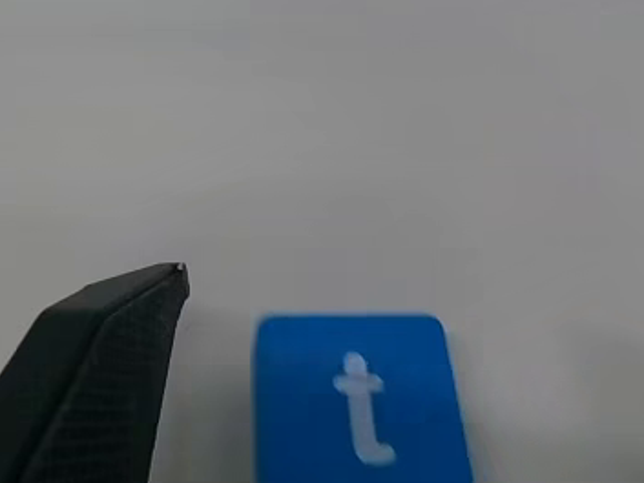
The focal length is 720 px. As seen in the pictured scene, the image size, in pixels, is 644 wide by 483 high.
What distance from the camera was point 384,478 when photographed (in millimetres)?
101

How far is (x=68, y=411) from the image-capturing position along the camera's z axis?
6.7cm

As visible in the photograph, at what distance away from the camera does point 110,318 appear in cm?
7.7

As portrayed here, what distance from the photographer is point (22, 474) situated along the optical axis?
0.198 feet

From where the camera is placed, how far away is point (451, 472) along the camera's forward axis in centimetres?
10.3

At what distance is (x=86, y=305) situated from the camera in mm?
79

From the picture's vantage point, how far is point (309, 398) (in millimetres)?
105

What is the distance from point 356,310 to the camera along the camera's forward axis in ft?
0.407
